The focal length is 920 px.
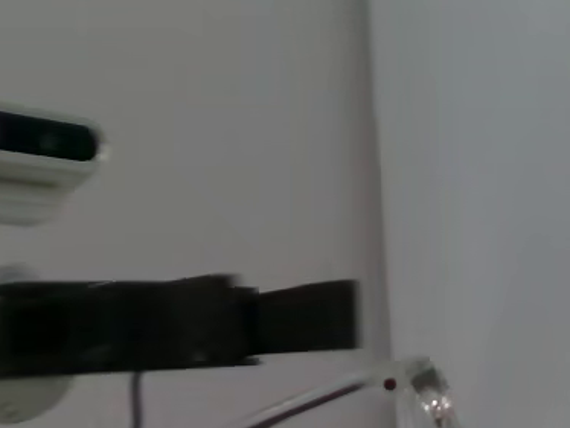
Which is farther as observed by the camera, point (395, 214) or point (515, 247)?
point (395, 214)

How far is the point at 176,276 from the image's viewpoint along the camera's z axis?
2.559 ft

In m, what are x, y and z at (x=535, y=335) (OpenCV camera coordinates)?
(0.174, 0.085, 0.640)

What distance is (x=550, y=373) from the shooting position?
0.63 meters

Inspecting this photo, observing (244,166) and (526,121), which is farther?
(244,166)

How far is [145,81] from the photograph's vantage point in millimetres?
758

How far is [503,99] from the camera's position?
65.1 centimetres

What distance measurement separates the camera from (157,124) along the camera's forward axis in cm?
76.5

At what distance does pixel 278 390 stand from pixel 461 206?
24.2cm

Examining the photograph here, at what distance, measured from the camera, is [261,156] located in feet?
2.62

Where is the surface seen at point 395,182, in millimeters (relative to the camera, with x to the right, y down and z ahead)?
(96, -28, 805)

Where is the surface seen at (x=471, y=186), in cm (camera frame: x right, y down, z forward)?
(14.1, -2.1, 69.6)

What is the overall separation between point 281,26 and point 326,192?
0.490 feet

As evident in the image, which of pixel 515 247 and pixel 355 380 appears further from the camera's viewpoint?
pixel 355 380

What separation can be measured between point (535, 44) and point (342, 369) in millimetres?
357

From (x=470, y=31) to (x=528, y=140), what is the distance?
0.10 metres

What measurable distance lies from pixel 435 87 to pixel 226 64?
0.581 ft

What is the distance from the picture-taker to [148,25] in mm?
755

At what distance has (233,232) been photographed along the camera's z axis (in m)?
0.80

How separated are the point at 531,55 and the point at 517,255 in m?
0.14

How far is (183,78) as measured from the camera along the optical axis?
77.0 centimetres
